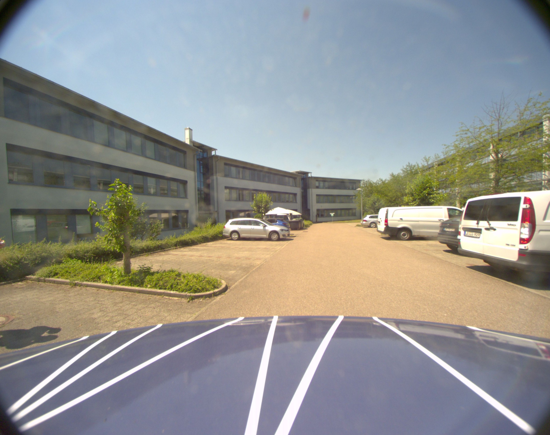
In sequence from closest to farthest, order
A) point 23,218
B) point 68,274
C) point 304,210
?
point 68,274 < point 23,218 < point 304,210

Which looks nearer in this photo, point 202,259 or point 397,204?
point 202,259

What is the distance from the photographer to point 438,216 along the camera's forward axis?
10.1 metres

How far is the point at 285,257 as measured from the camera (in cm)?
788

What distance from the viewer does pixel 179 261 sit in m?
7.54

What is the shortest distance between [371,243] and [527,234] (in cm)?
711

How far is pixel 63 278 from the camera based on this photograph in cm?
466

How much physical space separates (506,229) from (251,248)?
8949mm

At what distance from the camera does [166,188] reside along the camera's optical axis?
20.4 meters

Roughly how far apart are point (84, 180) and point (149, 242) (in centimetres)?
800

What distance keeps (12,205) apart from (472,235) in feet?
60.7

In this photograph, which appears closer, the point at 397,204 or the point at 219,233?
the point at 219,233

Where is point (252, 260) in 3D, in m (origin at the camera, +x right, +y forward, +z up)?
(-0.93, 7.51, -1.58)

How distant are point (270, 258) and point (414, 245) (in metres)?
7.45

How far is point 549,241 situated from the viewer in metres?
3.39

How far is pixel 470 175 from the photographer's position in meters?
15.2

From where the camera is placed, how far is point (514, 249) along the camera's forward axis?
372 centimetres

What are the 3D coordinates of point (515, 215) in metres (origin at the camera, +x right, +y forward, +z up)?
(4.52, 3.64, 0.08)

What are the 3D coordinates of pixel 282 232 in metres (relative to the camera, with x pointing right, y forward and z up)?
(0.44, 12.22, -0.79)

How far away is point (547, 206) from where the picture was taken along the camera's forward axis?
11.4 feet

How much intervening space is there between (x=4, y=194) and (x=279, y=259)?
13.7 metres

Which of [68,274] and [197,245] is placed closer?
[68,274]

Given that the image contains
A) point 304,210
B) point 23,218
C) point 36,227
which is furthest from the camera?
point 304,210
